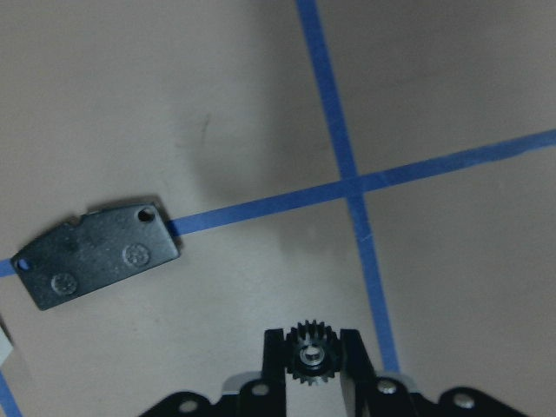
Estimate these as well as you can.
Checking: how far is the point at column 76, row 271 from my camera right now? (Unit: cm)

Roughly 20.9 cm from the viewpoint.

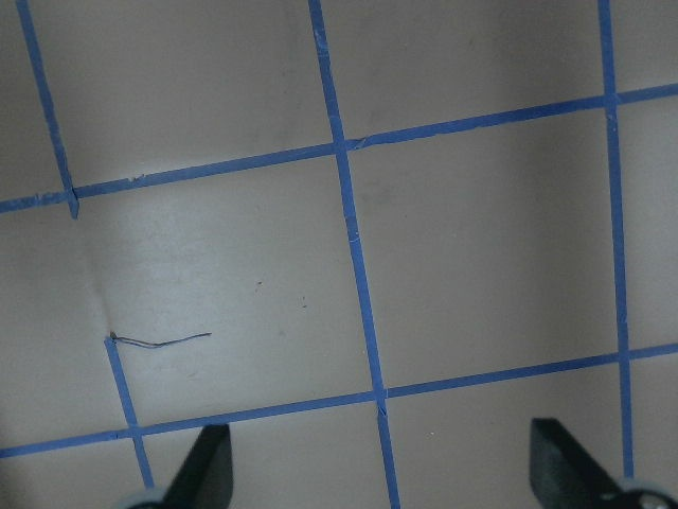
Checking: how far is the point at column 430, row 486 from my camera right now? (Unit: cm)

Roughly 50.6 cm from the viewpoint.

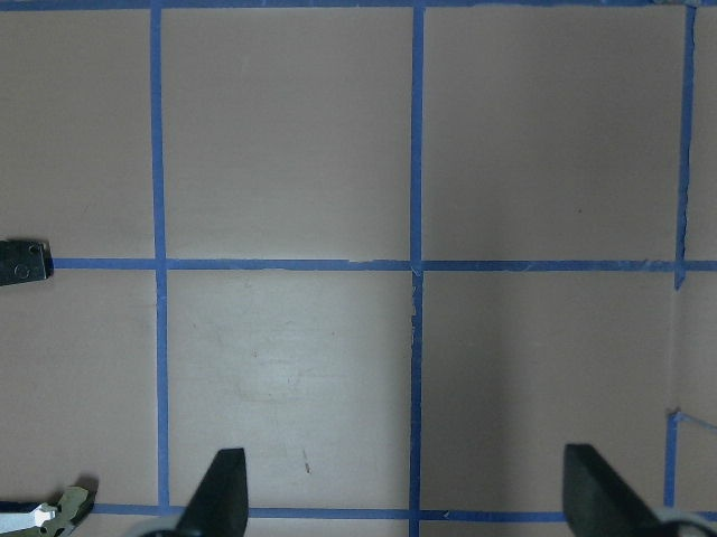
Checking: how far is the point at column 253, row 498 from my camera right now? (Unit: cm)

Roughly 50.1 cm from the viewpoint.

